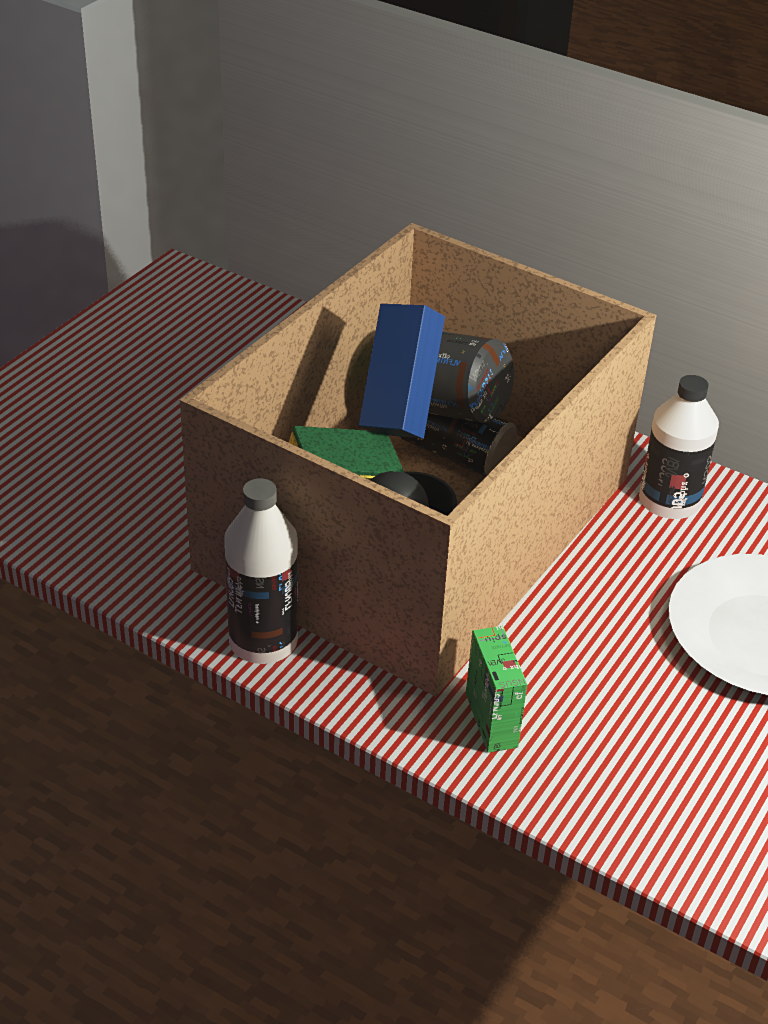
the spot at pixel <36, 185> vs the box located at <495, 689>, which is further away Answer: The spot at pixel <36, 185>.
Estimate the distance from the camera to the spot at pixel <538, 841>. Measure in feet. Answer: 4.4 feet.
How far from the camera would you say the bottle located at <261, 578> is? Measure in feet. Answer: 4.7 feet.
